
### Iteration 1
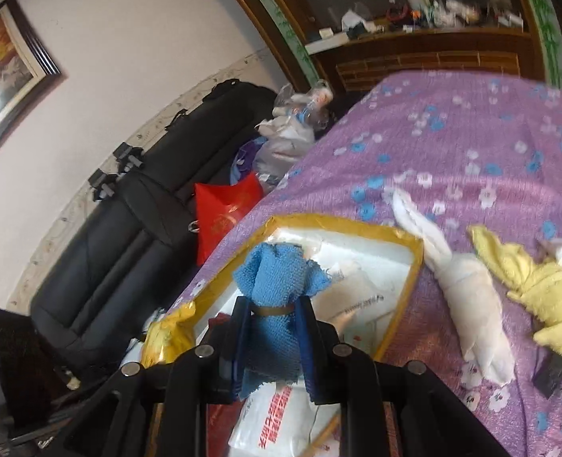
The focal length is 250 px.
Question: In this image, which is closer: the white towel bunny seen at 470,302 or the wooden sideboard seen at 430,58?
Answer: white towel bunny


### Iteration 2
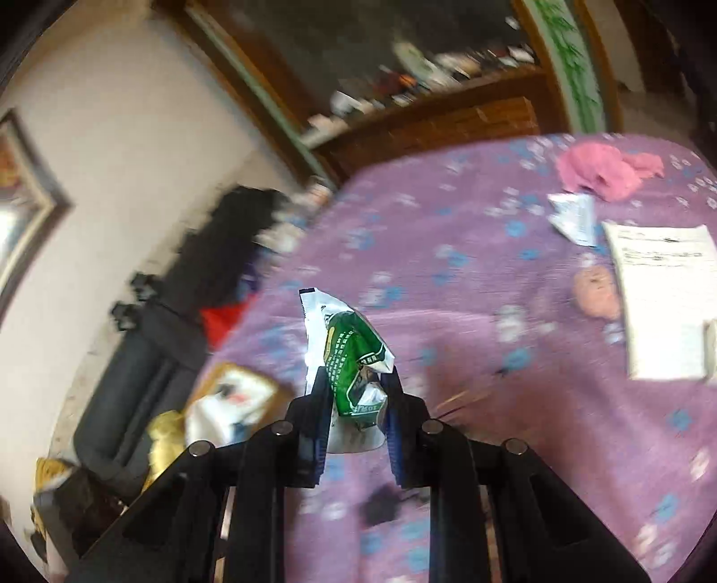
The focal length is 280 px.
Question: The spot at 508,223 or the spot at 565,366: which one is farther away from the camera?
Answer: spot at 508,223

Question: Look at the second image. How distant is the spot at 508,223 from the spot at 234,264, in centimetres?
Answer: 123.1


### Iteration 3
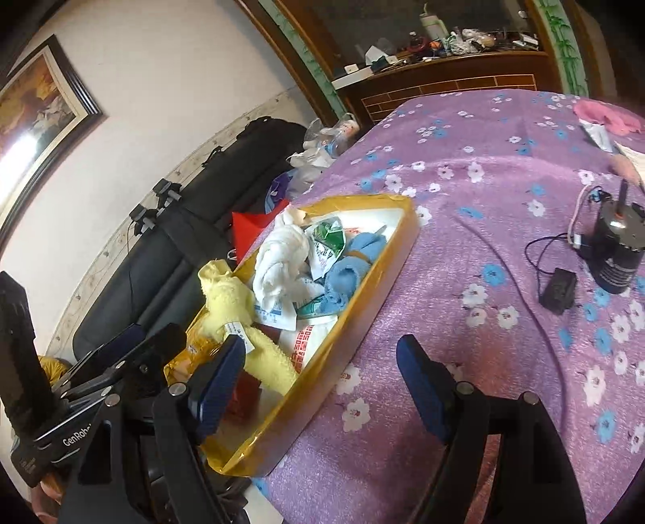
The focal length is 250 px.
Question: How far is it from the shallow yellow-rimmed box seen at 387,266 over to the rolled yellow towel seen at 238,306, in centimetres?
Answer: 13.1

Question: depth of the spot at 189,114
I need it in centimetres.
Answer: 107.0

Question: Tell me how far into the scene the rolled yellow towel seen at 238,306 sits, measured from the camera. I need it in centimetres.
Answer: 20.5

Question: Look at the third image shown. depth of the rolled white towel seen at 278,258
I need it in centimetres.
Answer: 20.9

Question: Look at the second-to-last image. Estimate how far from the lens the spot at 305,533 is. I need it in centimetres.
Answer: 18.8

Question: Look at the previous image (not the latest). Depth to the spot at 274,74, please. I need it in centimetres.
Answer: 104.2

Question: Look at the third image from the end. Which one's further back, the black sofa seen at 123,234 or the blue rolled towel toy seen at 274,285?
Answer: black sofa

